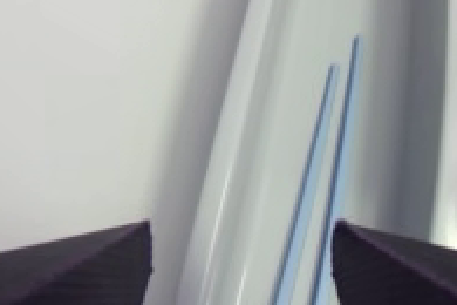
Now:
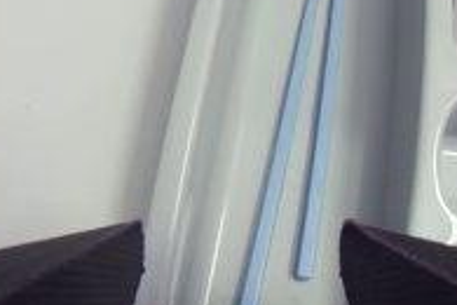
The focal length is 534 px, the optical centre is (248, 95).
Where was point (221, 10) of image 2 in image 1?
[234, 166]
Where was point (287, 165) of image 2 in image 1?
[288, 304]
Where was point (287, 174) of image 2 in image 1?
out of view
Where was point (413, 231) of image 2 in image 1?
out of view
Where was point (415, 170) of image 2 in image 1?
out of view
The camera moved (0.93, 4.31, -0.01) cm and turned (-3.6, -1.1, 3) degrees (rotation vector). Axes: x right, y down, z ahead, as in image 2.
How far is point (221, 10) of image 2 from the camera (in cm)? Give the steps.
In image 1: (234, 166)
Lens distortion: small
With the camera's turn undone = (234, 166) rotated by (3.6, 1.1, -3) degrees = (247, 132)
Disparity in y = 132 - 10 = 122 px
Pixels from centre = 132 - 95 = 37 px
Depth = (focal length × move down - pixels from centre × move ahead) / disparity = (534 × 4.31 - 37 × (-0.01)) / 122 = (2301.54 - (-0.37)) / 122 = 2301.91 / 122 = 18.9 cm
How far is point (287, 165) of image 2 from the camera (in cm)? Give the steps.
In image 1: (288, 304)
Lens distortion: too large to triangulate
Estimated depth ≈ 20.9 cm
